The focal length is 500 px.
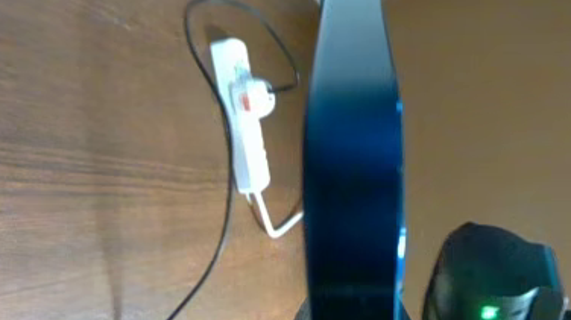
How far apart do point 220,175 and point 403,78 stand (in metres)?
0.53

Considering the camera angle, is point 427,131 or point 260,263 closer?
point 260,263

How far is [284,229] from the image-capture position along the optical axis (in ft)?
2.62

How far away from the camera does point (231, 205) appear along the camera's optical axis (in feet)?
2.19

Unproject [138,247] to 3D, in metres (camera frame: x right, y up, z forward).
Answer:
(-0.139, -0.085, 0.503)

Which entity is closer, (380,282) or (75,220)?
(380,282)

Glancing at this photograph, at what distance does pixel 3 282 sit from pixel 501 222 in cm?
81.4

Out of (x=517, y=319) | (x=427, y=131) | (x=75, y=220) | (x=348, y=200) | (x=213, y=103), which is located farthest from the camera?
(x=427, y=131)

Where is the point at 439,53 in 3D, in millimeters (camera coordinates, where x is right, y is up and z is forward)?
(321, 221, 986)

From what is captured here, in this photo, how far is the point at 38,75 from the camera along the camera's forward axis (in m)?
0.42

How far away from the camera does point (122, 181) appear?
49.1 centimetres

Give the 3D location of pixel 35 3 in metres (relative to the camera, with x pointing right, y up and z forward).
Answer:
(-0.199, 0.126, 0.424)

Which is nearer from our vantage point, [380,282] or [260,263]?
[380,282]

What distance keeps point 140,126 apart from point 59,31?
4.66 inches

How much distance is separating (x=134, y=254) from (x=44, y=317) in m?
0.10

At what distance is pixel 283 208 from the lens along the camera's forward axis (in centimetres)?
80.8

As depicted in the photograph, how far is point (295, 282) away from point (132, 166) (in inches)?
16.13

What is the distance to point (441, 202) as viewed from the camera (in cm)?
96.7

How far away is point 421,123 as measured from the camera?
39.25 inches

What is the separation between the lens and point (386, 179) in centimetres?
5.5

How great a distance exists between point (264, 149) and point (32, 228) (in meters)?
0.41

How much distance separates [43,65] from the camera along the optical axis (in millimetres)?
424

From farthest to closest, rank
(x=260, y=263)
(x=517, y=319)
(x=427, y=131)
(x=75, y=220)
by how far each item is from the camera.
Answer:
1. (x=427, y=131)
2. (x=260, y=263)
3. (x=75, y=220)
4. (x=517, y=319)
